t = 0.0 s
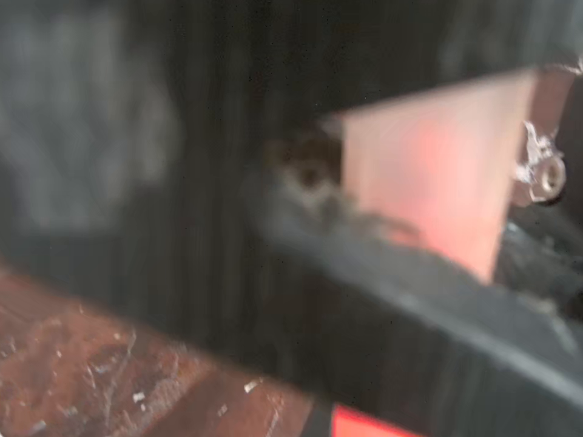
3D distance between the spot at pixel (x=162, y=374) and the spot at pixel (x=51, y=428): 2 inches.
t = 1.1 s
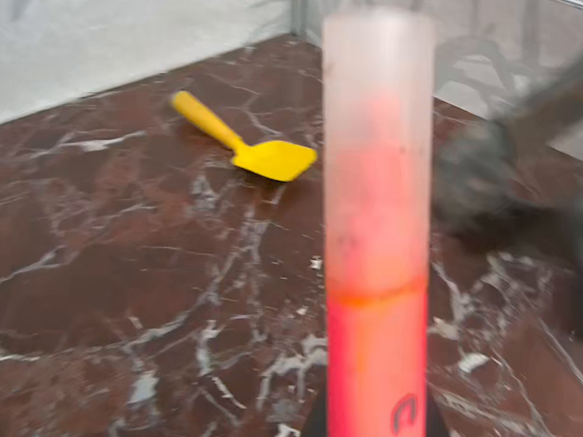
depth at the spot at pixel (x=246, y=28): 31 inches.
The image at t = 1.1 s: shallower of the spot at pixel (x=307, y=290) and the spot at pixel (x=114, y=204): The spot at pixel (x=307, y=290).
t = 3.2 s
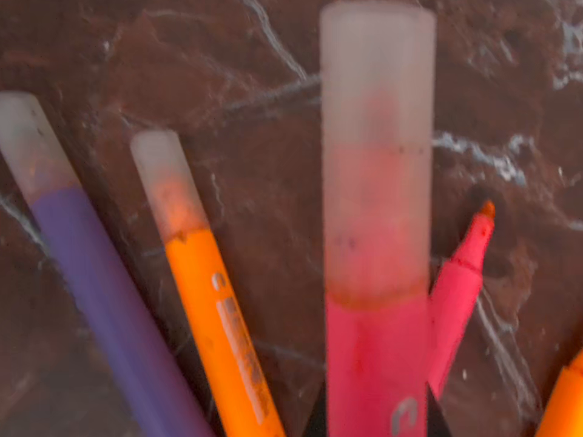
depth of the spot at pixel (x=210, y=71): 6 inches.
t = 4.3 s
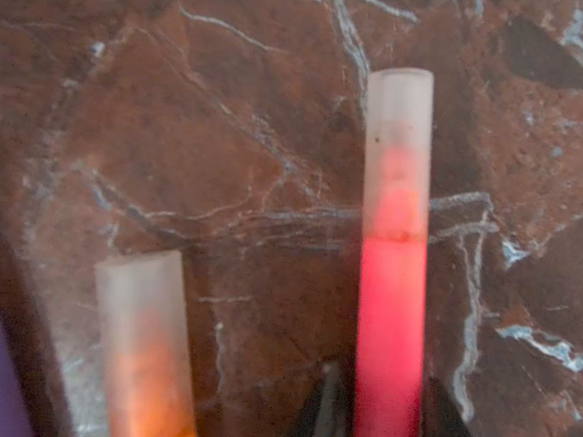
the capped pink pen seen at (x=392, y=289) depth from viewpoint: 3 inches.
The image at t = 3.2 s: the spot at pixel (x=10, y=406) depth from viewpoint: 6 inches.
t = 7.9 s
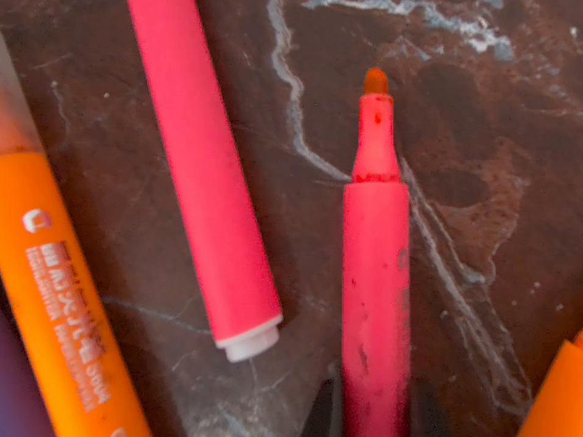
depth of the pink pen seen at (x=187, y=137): 4 inches.
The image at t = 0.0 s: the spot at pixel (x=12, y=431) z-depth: 9 inches.
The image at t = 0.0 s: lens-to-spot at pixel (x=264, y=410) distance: 9 inches.
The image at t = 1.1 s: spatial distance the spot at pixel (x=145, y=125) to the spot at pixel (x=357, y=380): 21 inches.
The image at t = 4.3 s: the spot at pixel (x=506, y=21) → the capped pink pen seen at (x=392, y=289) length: 3 inches.
